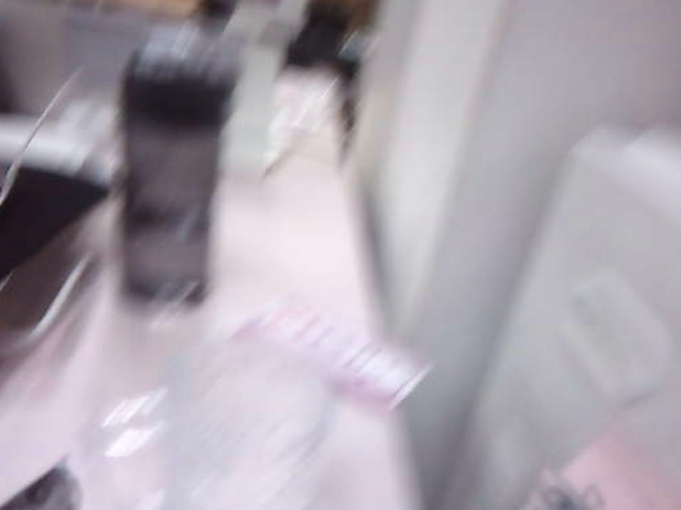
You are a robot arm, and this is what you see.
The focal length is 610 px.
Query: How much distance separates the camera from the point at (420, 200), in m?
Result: 0.560m
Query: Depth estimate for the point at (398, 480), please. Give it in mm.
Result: 375mm
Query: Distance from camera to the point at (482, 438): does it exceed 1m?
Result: nope
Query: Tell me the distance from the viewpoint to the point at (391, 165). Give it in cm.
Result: 71.4cm
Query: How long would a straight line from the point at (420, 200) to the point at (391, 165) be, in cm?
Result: 16.4cm
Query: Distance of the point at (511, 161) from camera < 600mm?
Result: yep
